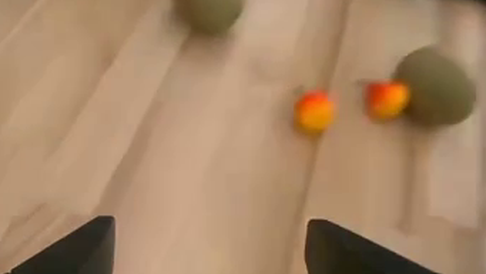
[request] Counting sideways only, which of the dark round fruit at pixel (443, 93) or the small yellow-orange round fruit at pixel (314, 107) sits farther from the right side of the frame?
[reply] the small yellow-orange round fruit
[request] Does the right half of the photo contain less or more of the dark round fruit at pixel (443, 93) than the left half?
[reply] more
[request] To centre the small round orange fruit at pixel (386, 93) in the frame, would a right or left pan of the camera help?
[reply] right
